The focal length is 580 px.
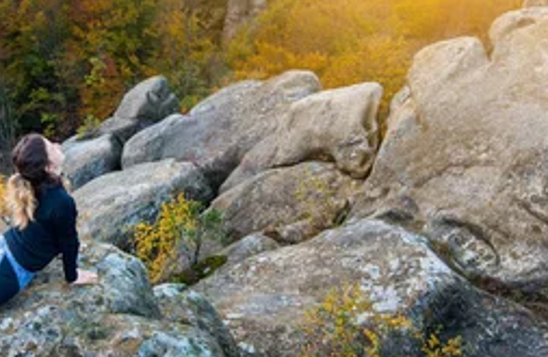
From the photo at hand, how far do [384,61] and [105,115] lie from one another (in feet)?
64.9

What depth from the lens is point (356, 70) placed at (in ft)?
88.2

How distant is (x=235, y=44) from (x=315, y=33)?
6035 mm

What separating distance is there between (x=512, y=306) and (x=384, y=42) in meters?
19.8

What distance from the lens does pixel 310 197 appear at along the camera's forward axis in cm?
1535

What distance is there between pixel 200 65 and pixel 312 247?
3119cm

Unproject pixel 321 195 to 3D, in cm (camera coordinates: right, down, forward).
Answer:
(110, 39, 1527)

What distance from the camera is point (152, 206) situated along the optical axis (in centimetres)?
1629

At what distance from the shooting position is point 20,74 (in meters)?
40.1

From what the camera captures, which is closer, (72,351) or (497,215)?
(72,351)

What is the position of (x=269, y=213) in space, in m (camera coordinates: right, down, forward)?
(-0.21, 0.87, 15.64)

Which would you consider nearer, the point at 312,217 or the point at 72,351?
the point at 72,351

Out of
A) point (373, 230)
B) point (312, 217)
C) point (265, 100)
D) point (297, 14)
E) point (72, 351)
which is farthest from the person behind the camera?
point (297, 14)

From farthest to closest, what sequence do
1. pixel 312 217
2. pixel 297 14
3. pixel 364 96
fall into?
pixel 297 14 → pixel 364 96 → pixel 312 217

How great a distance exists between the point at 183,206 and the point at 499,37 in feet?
31.3

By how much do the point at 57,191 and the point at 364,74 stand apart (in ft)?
72.1

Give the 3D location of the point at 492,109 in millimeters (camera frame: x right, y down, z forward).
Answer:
(4719, -1598, 13823)

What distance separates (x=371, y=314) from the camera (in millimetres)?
9123

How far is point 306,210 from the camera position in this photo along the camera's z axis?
15.1m

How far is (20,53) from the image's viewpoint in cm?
4009

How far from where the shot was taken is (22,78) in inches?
1586

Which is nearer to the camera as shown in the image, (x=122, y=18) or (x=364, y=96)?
(x=364, y=96)

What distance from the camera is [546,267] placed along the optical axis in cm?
1127
